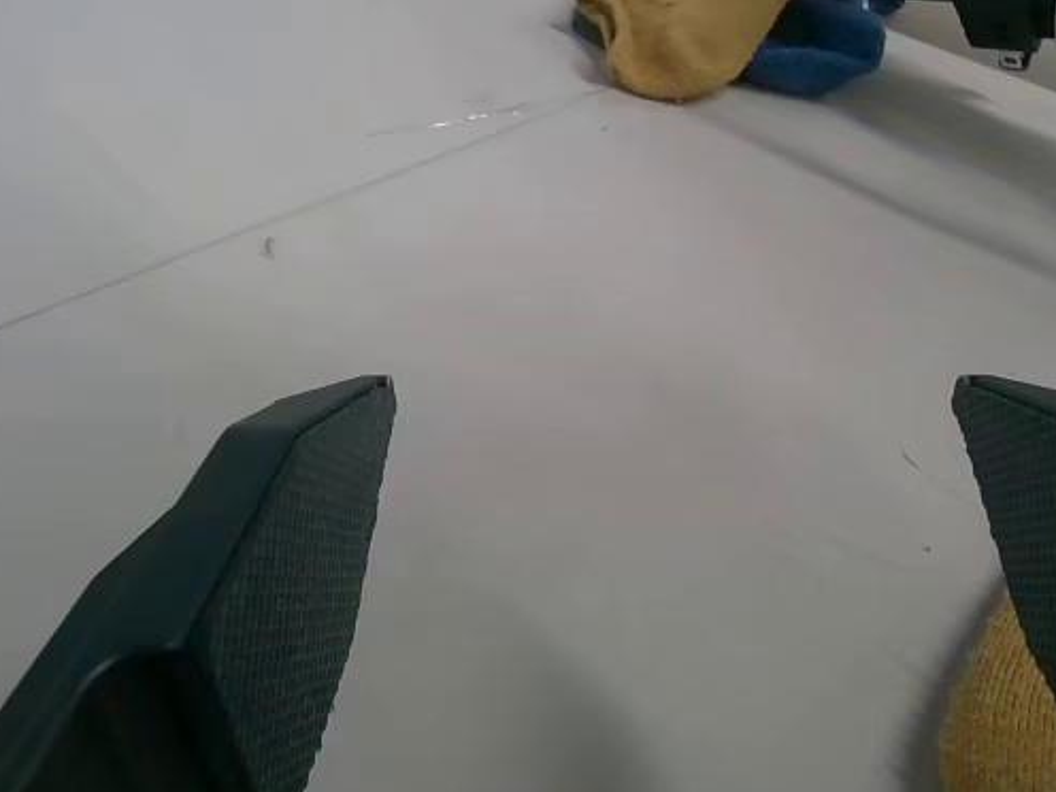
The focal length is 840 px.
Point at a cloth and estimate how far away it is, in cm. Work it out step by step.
Location: (680, 18)
Edges: (575, 15), (858, 5)
Size in the image = √((858 - 575)² + (15 - 5)²) = 283 px
True size ≈ 12.4 cm
Distance from the camera = focal length × true size / size in the image = 840 × 12.4 / 283 = 36.8 cm
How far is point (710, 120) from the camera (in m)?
0.322
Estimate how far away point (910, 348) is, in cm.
22.1
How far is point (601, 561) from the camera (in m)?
0.158
